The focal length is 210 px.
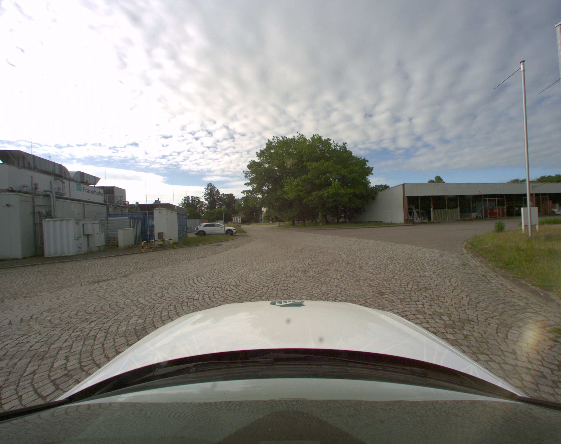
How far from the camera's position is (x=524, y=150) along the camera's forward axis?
31.9 feet

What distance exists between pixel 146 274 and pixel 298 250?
20.1 ft

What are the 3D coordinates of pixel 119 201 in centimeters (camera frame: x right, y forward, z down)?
(-1609, 2048, -187)

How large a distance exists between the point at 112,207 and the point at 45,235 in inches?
369

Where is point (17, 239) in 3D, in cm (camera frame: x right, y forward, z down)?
(-1419, 1115, 97)

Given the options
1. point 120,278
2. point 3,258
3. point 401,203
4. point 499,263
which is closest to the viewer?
point 499,263

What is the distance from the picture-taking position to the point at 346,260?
23.9ft

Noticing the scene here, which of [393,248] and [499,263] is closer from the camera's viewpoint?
[499,263]

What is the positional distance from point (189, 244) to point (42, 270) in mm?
7272

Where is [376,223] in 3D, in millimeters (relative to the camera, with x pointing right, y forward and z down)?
(13662, 31329, 355)

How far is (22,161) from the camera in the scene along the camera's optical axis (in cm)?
1273

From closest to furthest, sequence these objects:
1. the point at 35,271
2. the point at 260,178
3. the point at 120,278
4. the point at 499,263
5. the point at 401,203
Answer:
the point at 499,263 < the point at 120,278 < the point at 35,271 < the point at 401,203 < the point at 260,178

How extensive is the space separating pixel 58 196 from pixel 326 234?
1931 centimetres

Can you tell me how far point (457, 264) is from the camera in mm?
6140

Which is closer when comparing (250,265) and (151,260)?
(250,265)

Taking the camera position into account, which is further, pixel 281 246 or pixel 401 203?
pixel 401 203

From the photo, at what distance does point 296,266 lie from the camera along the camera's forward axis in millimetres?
6646

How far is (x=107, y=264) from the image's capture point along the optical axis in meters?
9.60

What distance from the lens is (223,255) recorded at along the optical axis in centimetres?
1017

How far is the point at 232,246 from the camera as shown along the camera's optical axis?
14551mm

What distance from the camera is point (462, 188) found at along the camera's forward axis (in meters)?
31.5

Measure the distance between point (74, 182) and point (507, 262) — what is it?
2446cm

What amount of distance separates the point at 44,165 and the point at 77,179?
3.06 metres
